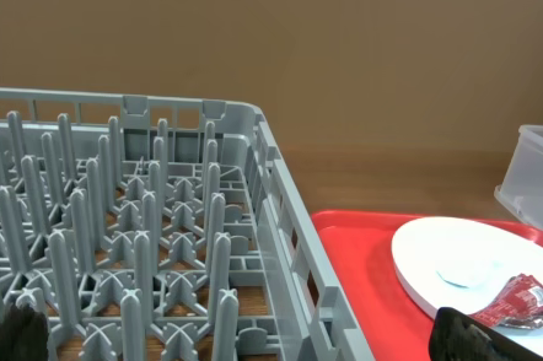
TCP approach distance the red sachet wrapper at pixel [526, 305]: 18.8cm
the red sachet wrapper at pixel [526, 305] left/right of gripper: right
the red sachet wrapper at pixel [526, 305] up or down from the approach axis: down
